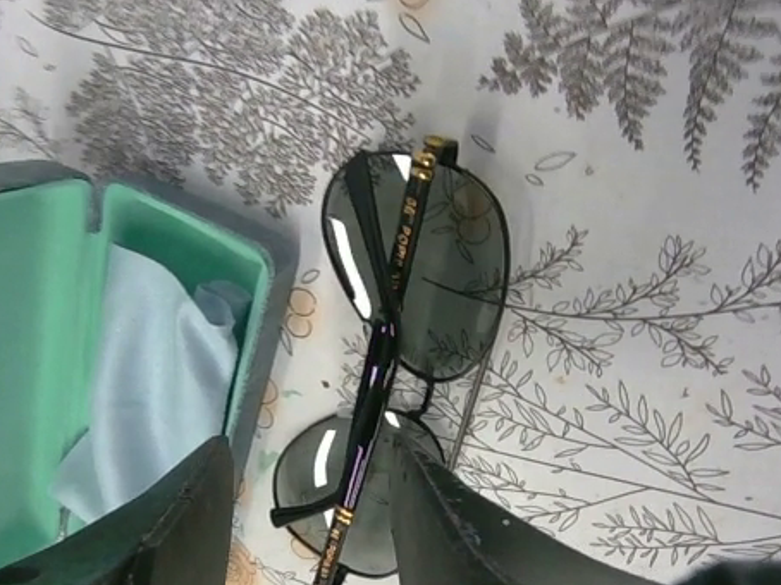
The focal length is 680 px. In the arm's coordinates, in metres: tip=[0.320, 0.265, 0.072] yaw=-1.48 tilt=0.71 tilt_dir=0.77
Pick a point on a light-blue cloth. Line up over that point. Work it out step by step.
Light-blue cloth: at (167, 351)
Spot straight below the gripper: (371, 402)
Offset right in the image ≈ -0.071 m
Offset up in the image ≈ 0.002 m
Image right, in the arm's axes = (cos(yaw), sin(yaw)) = (cos(-1.48), sin(-1.48)) = (0.091, -0.996)
Image up, in the arm's axes = (-sin(yaw), cos(yaw)) = (0.996, 0.091)
Move = offset right × image right + offset up × image up = -0.071 × (0.091, -0.996) + 0.002 × (0.996, 0.091) = (-0.004, 0.071) m
New position = tip + move = (0.320, 0.265) + (-0.004, 0.071) = (0.316, 0.336) m
Distance to move = √((-0.004)² + 0.071²) = 0.071 m
Lined up to begin with (within 0.02 m)? 0.071 ≥ 0.02, so no
